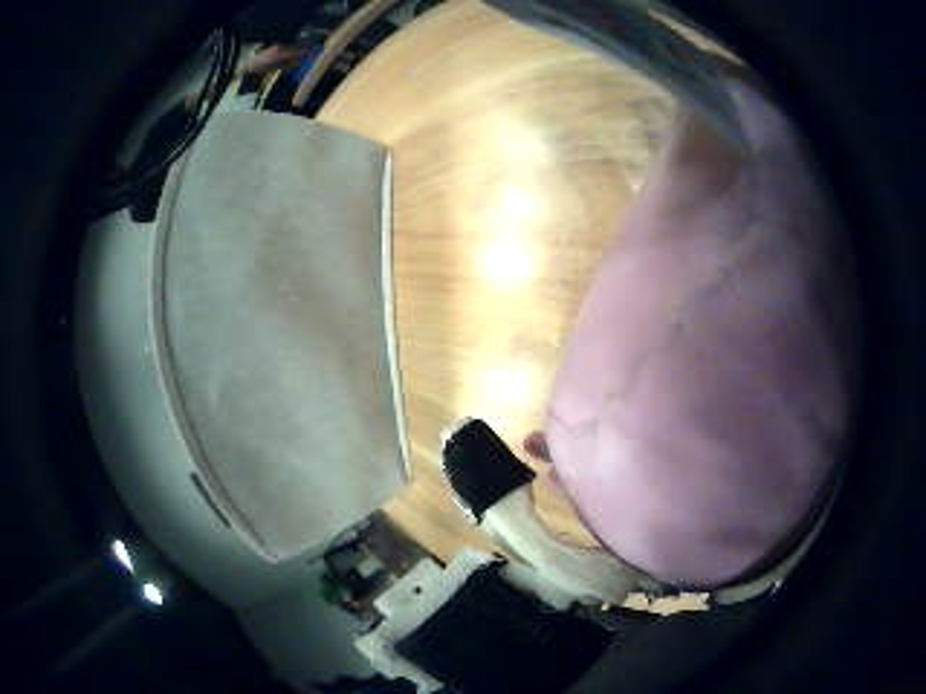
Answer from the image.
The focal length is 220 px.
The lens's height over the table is 9.8 centimeters.
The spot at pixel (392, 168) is 0.0 centimeters above the table.
